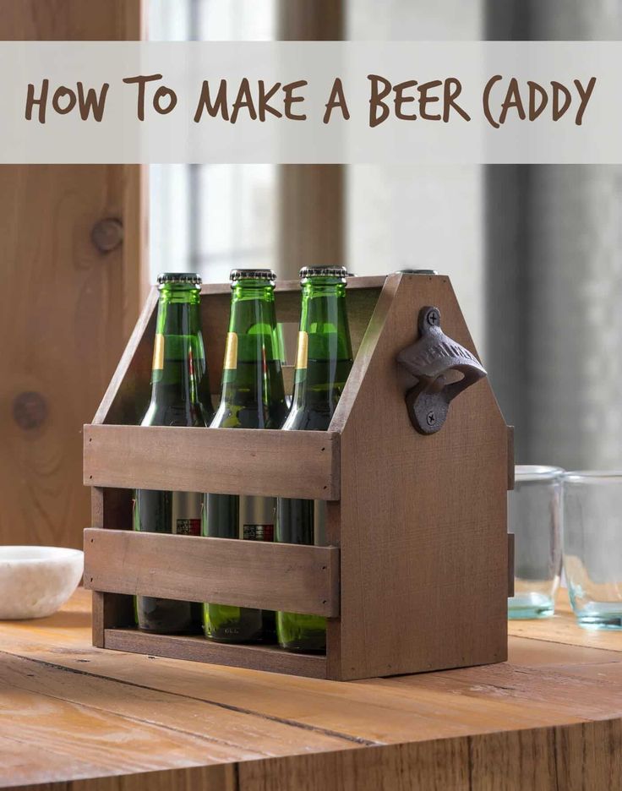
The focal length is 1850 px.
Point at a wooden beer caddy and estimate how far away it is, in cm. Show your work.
Pixel: (368, 483)
Opposite edges: (94, 500), (503, 510)
Size in pixels = sqrt((503 - 94)^2 + (510 - 500)^2) = 409 px
Physical size: about 24.6 cm
Distance = focal length * physical size / size in pixels = 1850 * 24.6 / 409 = 111.3 cm
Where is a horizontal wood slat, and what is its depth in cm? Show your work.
Pixel: (214, 569)
Opposite edges: (84, 556), (338, 584)
Size in pixels = sqrt((338 - 84)^2 + (584 - 556)^2) = 256 px
Physical size: about 15.4 cm
Distance = focal length * physical size / size in pixels = 1850 * 15.4 / 256 = 111.3 cm
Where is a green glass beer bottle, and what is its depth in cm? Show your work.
Pixel: (313, 415)
Opposite edges: (296, 648), (326, 270)
Size in pixels = sqrt((326 - 296)^2 + (648 - 270)^2) = 379 px
Physical size: about 22.7 cm
Distance = focal length * physical size / size in pixels = 1850 * 22.7 / 379 = 110.8 cm
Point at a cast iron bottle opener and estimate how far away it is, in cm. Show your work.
Pixel: (434, 372)
Opposite edges: (431, 433), (438, 309)
Size in pixels = sqrt((438 - 431)^2 + (433 - 309)^2) = 124 px
Physical size: about 7.3 cm
Distance = focal length * physical size / size in pixels = 1850 * 7.3 / 124 = 108.9 cm
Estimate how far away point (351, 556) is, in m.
1.065
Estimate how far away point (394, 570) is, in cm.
108.8
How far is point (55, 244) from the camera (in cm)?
160.1
